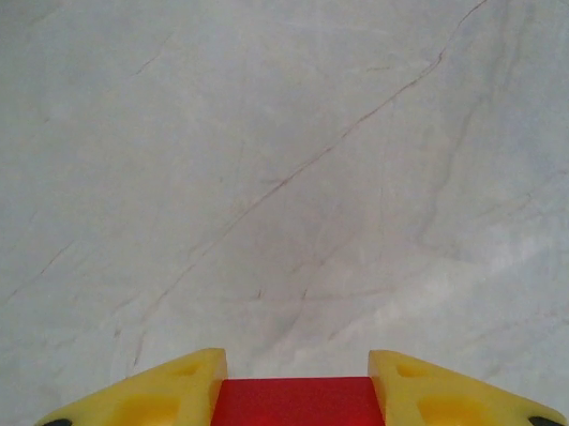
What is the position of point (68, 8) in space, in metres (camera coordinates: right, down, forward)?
(-0.063, -0.059, 0.122)

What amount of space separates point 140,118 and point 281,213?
5.2 centimetres

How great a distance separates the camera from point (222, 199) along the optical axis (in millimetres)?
134

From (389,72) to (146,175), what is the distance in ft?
0.266

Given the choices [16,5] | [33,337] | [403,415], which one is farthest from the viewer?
[33,337]

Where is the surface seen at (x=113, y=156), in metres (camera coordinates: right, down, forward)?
(-0.053, -0.017, 0.131)

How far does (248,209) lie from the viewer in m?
0.134

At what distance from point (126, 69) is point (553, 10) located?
128mm

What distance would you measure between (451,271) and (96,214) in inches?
4.61

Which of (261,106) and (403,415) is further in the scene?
(261,106)

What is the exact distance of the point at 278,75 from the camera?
0.126m

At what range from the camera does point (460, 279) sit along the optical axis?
139mm

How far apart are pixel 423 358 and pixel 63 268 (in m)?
0.125

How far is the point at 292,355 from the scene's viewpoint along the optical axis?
0.145 m

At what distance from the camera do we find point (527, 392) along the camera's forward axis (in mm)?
148

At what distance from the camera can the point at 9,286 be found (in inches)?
5.50

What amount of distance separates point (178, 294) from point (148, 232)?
0.075 feet

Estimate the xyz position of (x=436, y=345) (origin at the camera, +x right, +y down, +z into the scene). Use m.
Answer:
(0.053, 0.046, 0.144)

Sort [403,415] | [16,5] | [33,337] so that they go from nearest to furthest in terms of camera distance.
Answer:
[403,415]
[16,5]
[33,337]

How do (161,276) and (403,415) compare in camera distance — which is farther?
(161,276)

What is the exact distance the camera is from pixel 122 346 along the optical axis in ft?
0.473

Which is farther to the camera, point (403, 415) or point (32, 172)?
point (32, 172)

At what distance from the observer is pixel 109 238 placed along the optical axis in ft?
0.447
